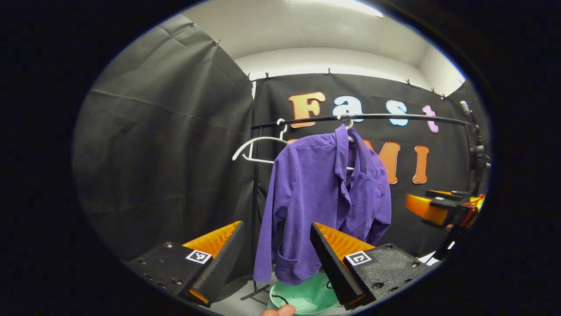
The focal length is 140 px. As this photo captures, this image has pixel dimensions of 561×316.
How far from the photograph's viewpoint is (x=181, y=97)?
0.434 metres

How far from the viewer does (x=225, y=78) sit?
715 mm

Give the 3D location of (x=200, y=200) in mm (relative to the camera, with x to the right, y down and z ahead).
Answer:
(-387, 218, 575)

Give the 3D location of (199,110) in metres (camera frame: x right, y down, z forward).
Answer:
(-0.392, -0.274, 0.559)

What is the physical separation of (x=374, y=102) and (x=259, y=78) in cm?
107.3

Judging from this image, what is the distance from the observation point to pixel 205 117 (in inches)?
23.91

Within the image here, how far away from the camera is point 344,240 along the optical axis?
9.1 centimetres

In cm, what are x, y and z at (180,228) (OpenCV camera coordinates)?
(-43.3, 33.4, 42.4)

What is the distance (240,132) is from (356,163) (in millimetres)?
827

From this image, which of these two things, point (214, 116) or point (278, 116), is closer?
point (214, 116)

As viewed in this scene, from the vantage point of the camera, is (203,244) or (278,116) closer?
(203,244)

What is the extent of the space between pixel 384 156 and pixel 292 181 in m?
0.848

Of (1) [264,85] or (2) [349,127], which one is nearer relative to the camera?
(2) [349,127]

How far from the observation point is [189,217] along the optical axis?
1.615 feet

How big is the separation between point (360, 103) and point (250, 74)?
1.115 m

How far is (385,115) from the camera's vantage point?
12.70 inches

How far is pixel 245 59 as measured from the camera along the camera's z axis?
1.761 m

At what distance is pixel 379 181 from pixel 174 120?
792mm

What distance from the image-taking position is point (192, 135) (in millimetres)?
540

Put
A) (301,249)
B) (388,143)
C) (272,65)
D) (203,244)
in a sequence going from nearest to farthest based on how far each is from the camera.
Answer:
1. (203,244)
2. (301,249)
3. (388,143)
4. (272,65)

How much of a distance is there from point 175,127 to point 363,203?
755mm

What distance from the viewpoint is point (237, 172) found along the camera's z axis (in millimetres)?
938

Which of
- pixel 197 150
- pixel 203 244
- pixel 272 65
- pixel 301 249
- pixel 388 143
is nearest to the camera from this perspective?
pixel 203 244
